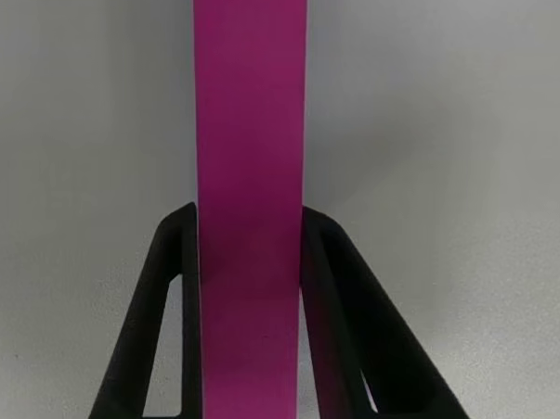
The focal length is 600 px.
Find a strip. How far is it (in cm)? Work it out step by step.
Pixel: (249, 155)
Endpoints: (198, 221), (302, 221)
Apparent size = 302 - 198 = 104 px
Actual size ≈ 1.9 cm
Distance from the camera = focal length · actual size / apparent size = 600 · 1.9 / 104 = 11.0 cm
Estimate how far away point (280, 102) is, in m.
0.104
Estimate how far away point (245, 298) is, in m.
0.117
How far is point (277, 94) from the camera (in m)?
0.103
